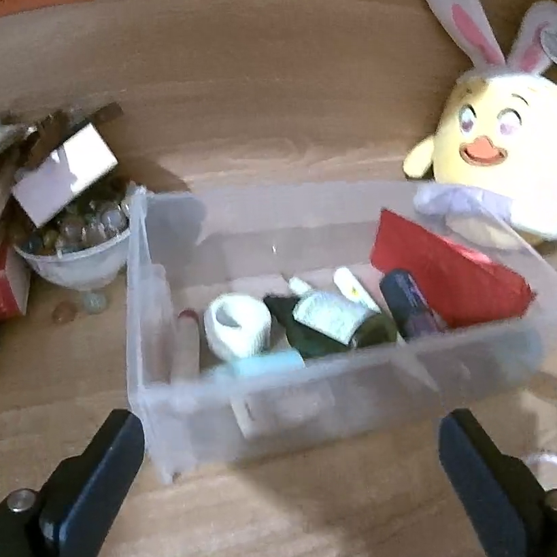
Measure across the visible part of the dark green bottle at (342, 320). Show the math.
True size: about 6.0 cm
Endpoints: (284, 327), (386, 316)
Size in pixels = sqrt((386 - 284)^2 + (327 - 316)^2) = 103 px
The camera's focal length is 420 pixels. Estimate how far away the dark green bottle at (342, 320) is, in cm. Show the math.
Distance from the camera = focal length * true size / size in pixels = 420 * 6.0 / 103 = 24.5 cm
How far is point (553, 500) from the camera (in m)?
0.066
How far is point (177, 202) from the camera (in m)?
0.264
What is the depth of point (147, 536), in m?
0.171
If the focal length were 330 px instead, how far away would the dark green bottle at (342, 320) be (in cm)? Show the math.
Distance from the camera = focal length * true size / size in pixels = 330 * 6.0 / 103 = 19.2 cm
